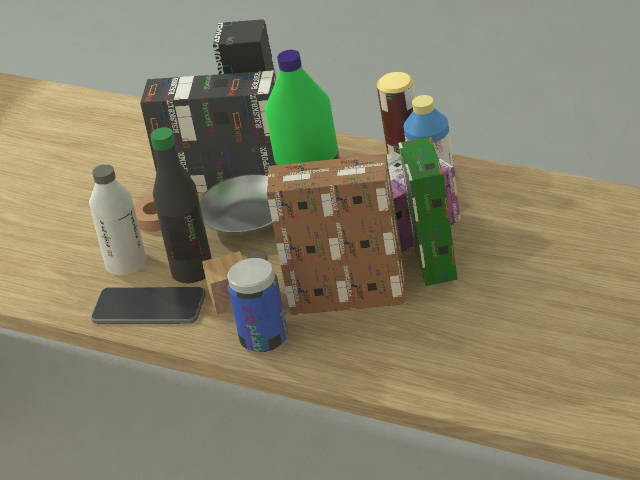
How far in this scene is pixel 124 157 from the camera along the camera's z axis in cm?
331.3

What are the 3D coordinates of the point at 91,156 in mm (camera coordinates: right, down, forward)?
(-347, -127, 3329)

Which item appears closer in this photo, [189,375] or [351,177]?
[351,177]

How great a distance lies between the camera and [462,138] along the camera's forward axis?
14.130 ft

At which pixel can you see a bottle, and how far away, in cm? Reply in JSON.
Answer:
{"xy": [178, 212], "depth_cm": 296.4}

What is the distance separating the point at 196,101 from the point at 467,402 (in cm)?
64.9

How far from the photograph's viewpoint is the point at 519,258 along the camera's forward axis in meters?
2.972

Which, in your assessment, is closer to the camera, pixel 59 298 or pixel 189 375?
pixel 59 298

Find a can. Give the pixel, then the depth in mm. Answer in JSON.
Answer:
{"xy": [395, 106], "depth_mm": 3121}

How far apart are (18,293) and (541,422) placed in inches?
31.66

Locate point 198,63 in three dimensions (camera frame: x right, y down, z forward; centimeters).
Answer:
(-26.0, -37.7, 467.9)

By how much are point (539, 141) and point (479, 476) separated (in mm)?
944

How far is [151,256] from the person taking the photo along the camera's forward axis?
3.099m

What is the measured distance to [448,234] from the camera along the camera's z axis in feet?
9.540

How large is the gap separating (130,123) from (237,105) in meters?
0.330

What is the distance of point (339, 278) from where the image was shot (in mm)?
2905

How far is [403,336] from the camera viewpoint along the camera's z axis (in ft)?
9.431

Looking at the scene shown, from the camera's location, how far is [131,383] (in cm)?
384.7

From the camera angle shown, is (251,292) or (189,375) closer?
(251,292)
